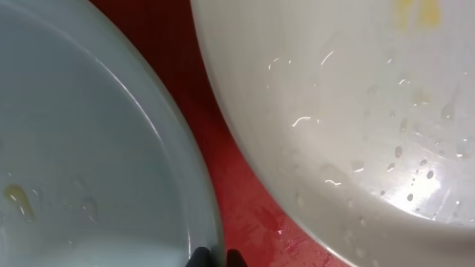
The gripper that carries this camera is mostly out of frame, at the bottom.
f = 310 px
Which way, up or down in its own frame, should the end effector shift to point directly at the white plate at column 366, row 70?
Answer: up
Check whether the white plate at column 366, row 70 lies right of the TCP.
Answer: yes
